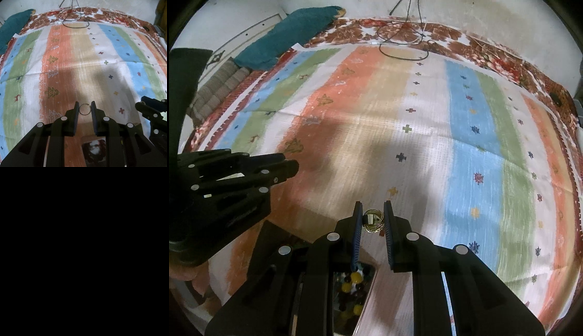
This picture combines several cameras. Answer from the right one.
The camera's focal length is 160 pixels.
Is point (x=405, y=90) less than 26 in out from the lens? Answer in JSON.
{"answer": true}
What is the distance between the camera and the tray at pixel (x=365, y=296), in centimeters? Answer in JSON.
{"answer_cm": 15.7}
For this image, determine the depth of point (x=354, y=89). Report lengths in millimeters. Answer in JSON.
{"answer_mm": 344}
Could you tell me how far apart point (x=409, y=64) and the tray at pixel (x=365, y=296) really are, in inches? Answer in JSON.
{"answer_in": 21.9}
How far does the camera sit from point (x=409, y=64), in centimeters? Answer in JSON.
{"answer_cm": 40.1}
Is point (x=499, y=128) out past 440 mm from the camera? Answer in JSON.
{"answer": false}
